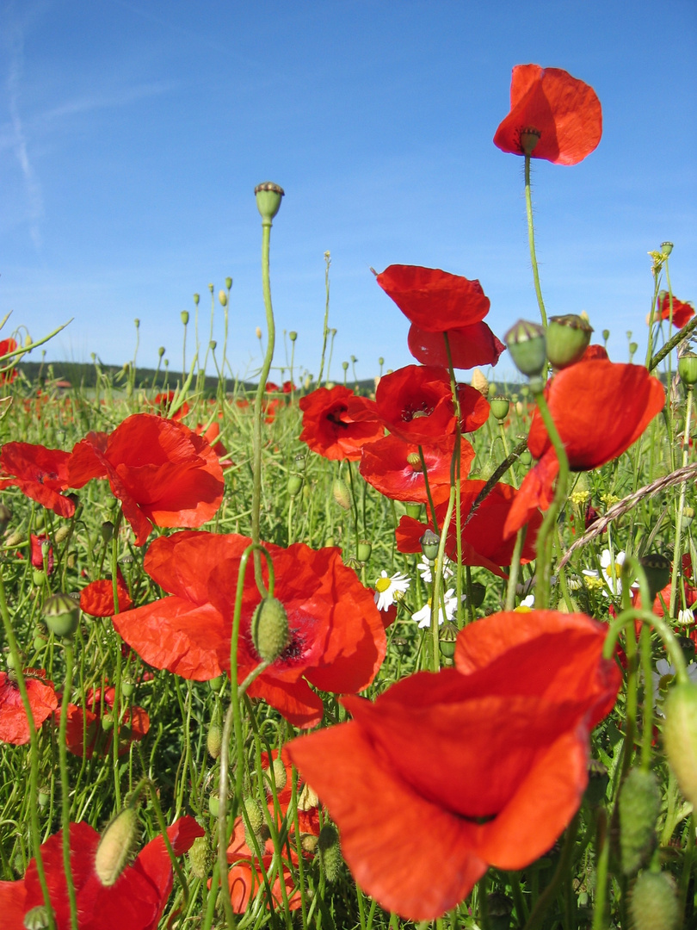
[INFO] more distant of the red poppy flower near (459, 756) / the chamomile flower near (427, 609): the chamomile flower
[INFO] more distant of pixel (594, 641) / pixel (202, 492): pixel (202, 492)
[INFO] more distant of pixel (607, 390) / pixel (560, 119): pixel (560, 119)
